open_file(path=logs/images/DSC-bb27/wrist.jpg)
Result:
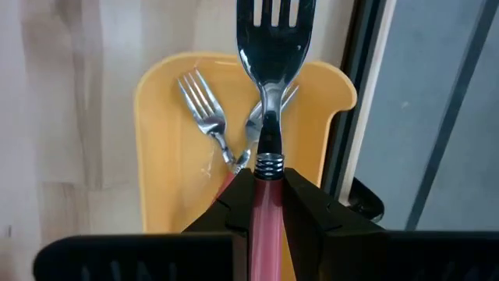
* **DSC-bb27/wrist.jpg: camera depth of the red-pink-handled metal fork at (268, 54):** 9.8cm
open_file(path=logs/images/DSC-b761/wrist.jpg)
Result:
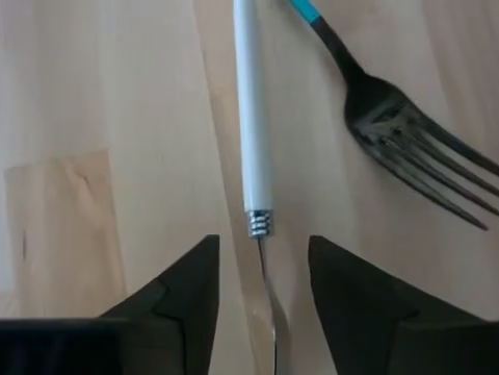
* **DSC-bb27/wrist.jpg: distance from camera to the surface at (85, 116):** 22.2cm
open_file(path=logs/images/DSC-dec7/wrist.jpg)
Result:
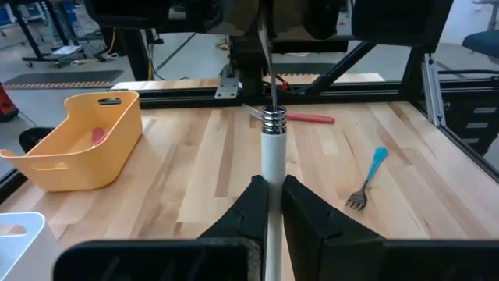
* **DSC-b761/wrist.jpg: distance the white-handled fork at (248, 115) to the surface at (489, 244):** 10.2cm
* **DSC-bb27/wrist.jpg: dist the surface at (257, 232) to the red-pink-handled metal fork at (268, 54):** 7.0cm
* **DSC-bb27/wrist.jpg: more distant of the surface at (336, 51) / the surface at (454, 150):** the surface at (454, 150)
